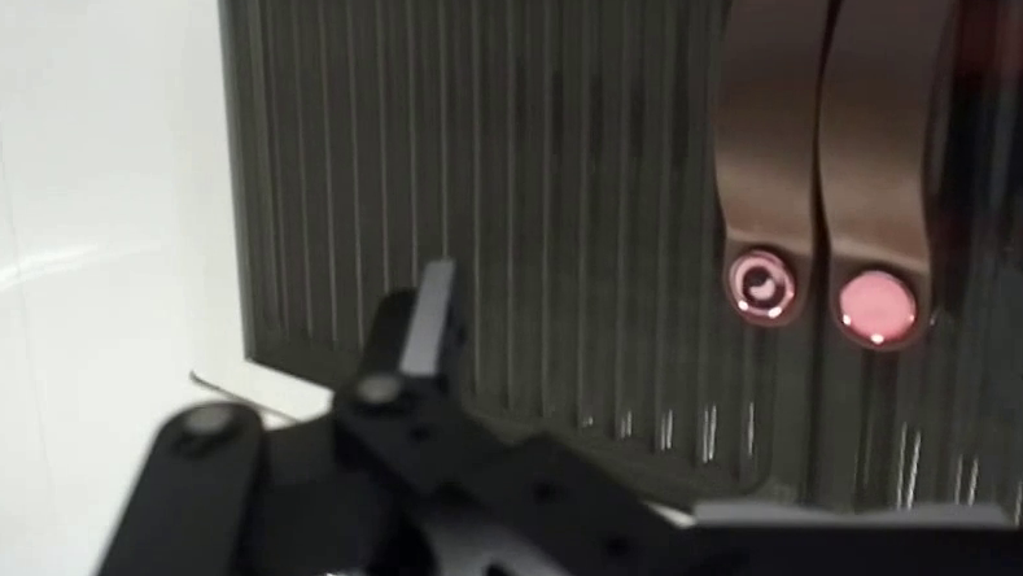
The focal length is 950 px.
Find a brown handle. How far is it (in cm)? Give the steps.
Pixel: (892, 25)
Endpoints: (820, 104), (935, 115)
Size in the image = sqrt((935 - 820)^2 + (115 - 104)^2) = 116 px
Actual size ≈ 2.1 cm
Depth = focal length * actual size / size in the image = 950 * 2.1 / 116 = 17.2 cm
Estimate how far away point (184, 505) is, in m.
0.094
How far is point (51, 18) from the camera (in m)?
1.031
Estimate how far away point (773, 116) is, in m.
0.196
